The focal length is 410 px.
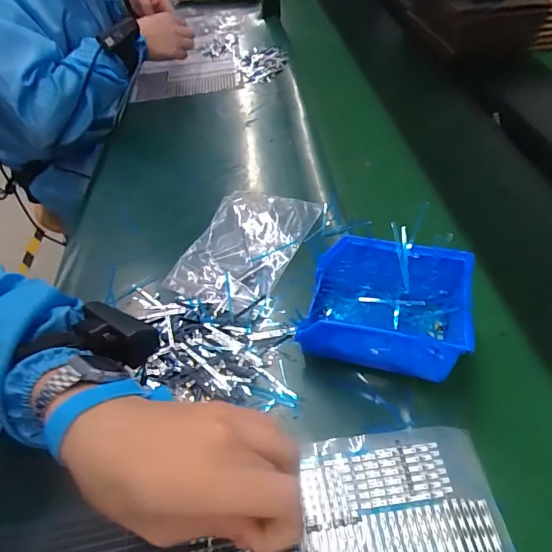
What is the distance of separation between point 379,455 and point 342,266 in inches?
6.85

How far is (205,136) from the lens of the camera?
2.279 ft

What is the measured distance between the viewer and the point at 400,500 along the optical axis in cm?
29.8

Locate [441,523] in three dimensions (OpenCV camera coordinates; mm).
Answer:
(115, 172, 285)

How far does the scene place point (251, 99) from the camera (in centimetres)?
78.0

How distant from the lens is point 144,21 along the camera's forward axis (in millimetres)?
756

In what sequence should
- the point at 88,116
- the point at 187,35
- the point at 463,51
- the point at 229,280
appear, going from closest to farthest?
the point at 229,280
the point at 88,116
the point at 187,35
the point at 463,51

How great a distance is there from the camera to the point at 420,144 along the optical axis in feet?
3.532

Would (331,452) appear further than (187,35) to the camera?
No

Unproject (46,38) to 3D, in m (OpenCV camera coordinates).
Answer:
(-0.363, -0.377, 0.649)

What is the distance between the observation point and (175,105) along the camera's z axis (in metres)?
0.811

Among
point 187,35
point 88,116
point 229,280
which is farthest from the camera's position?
point 187,35

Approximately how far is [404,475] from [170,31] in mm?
824

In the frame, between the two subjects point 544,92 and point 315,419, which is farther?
point 544,92

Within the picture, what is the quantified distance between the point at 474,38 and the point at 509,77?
109mm

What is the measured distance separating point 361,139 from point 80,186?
0.572 meters

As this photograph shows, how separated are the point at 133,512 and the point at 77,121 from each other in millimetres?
674

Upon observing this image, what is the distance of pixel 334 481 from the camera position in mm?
312

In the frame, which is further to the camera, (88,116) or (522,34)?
(522,34)

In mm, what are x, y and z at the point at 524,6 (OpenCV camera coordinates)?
(519, -563, 854)

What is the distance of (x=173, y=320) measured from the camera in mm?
432

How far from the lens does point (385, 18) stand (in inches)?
44.07

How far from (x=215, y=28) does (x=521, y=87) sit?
0.724m
